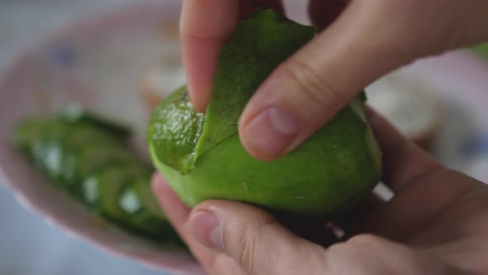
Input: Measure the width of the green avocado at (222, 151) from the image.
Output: 6.9 cm
